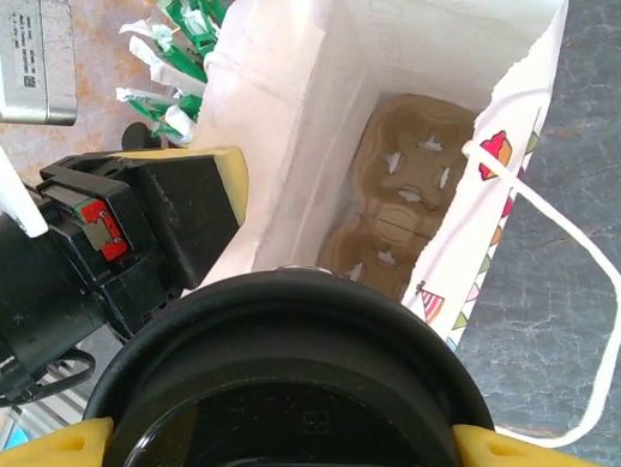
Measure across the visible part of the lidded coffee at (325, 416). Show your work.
True size: about 8.0 cm
Endpoints: (85, 416), (489, 416)
Apparent size = 489 - 85 = 404 px
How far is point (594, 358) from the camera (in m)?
0.382
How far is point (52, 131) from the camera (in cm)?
62.3
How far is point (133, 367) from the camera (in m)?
0.091
